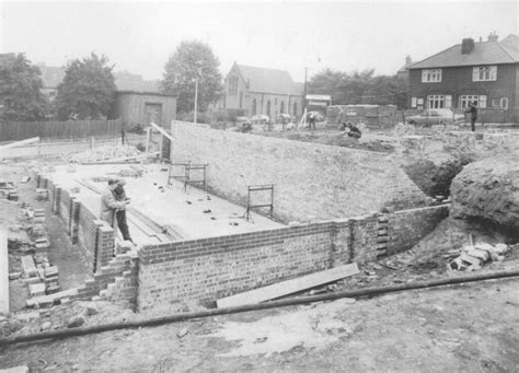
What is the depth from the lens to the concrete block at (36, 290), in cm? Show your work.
Opposite edges: (29, 289), (45, 289)
True span parallel to the image plane: about 27.4 cm
Span in pixels = 45 - 29 = 16 px
Focal length: about 450 px
Distance = focal length * true span / span in pixels = 450 * 27.4 / 16 = 770.6 cm
